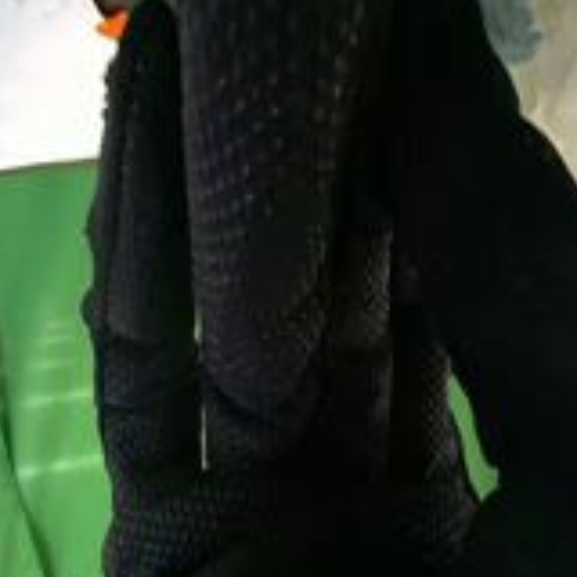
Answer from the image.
**How far into the scene is point [48, 358], counting from the camera?**
45.4 inches

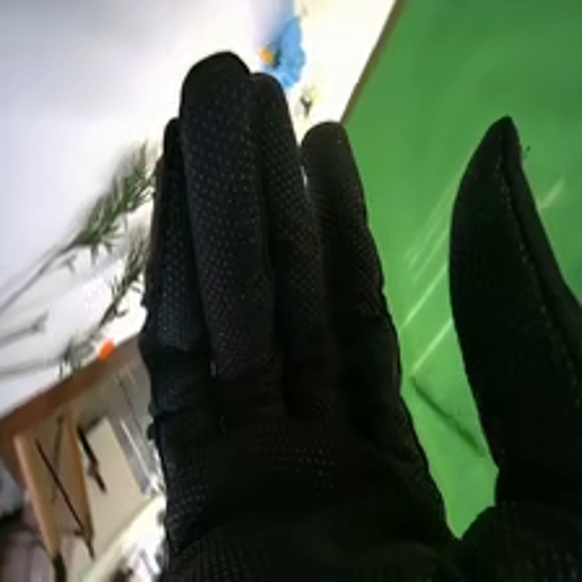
**How far into the scene is the blue flower at [287, 55], counting from the camera?**
8.7 inches

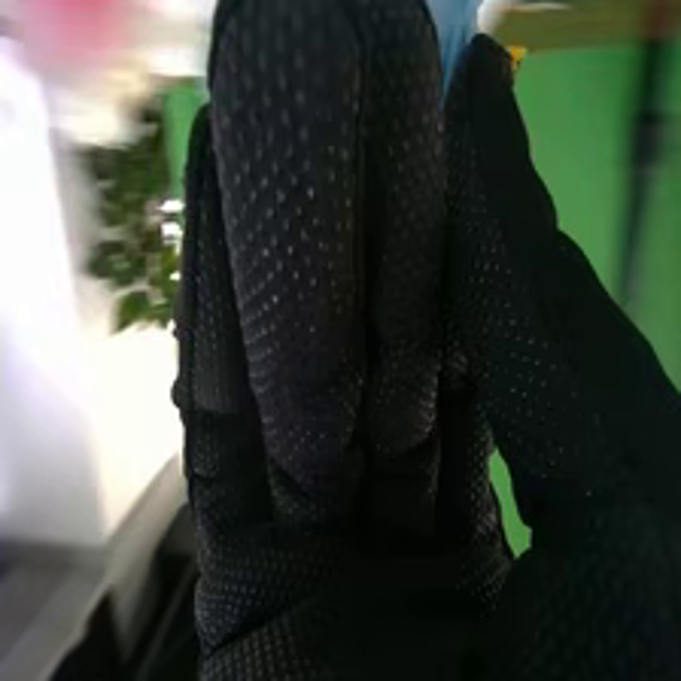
**How far into the scene is point [71, 375], counting from the camera?**
95.6 inches

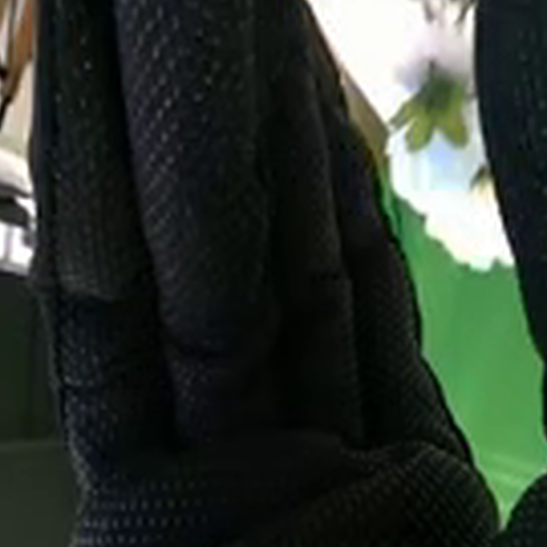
**How far into the scene is point [2, 74], counting from the camera?**
34.0 inches

